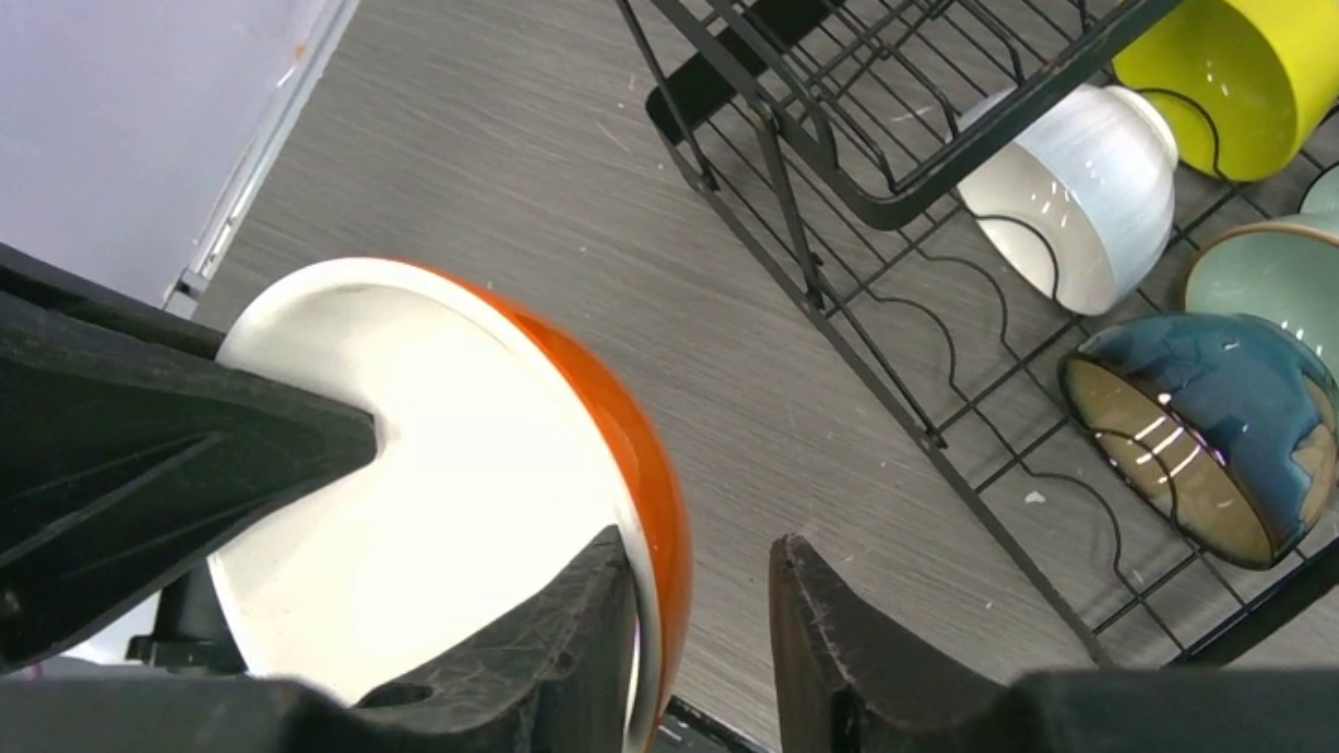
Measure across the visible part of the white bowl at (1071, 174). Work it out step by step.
True size ≈ 10.3 cm
Edges: (1010, 266), (1170, 135)
Apparent size = √((1170 − 1010)² + (266 − 135)²) = 207 px
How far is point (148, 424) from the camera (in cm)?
14.7
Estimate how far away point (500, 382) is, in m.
0.173
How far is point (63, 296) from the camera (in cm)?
14.3
